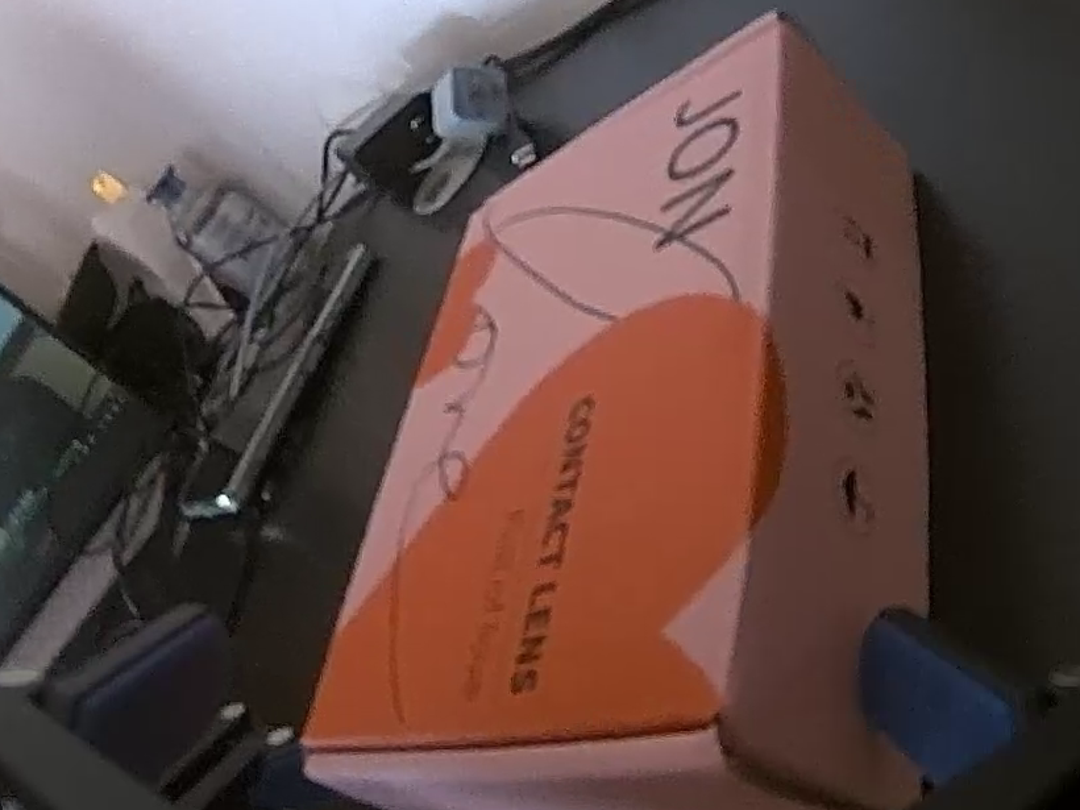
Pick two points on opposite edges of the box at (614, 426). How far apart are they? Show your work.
Real span: about 11.1 cm
Edge pixels: (404, 418), (923, 439)
Apparent span = sqrt((923 - 404)^2 + (439 - 418)^2) = 519 px
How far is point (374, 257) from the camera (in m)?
0.545
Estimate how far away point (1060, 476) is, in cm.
16.9
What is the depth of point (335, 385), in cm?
48.7
